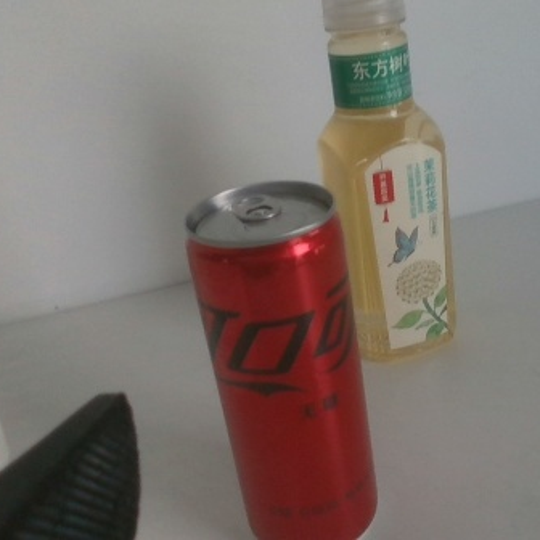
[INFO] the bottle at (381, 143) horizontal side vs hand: right
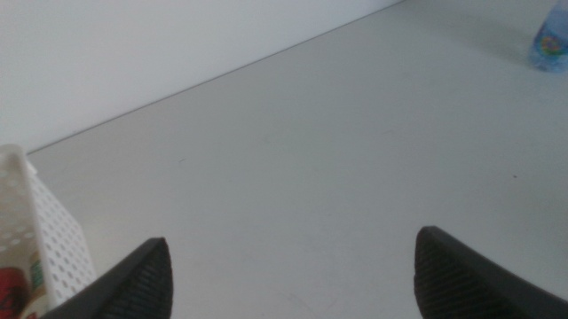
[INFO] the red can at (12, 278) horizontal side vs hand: left
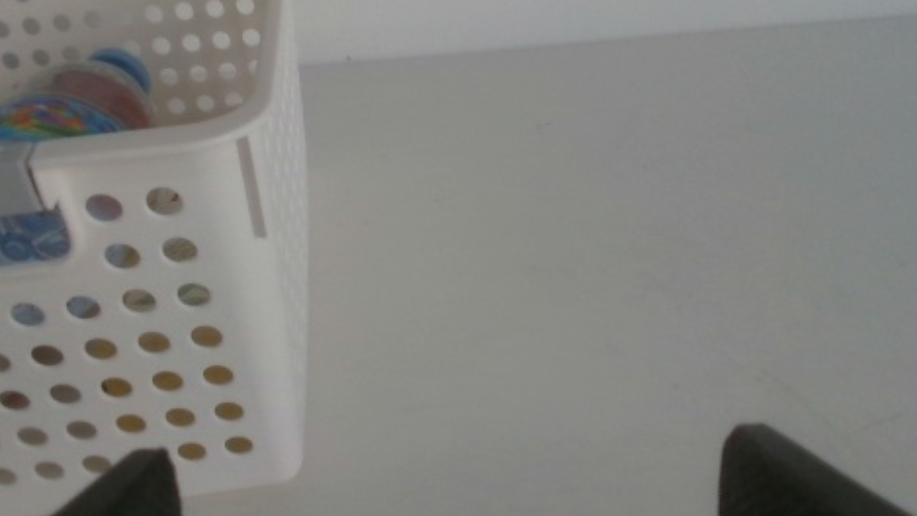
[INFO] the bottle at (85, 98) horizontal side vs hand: left
